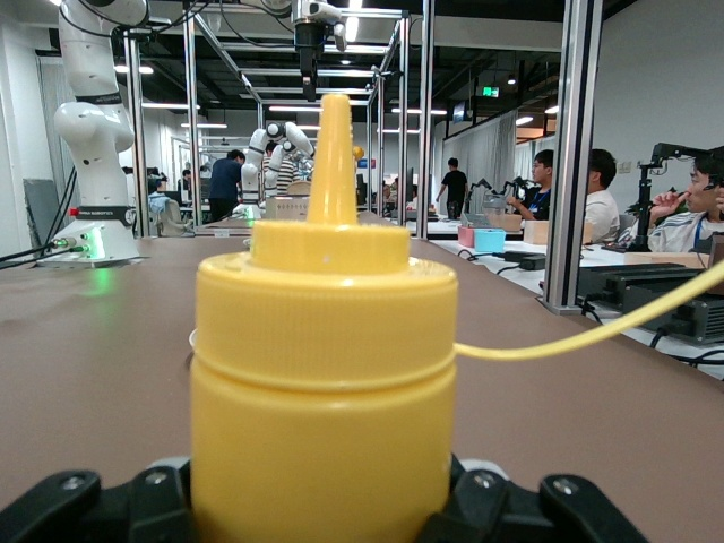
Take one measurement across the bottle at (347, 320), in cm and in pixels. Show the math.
Actual size ≈ 5.6 cm
Endpoints: (196, 316), (455, 323)
Apparent size = √((455 − 196)² + (323 − 316)²) = 259 px
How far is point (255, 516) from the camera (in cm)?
8.6
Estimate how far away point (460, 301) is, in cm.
77.0
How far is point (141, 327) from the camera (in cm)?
59.8
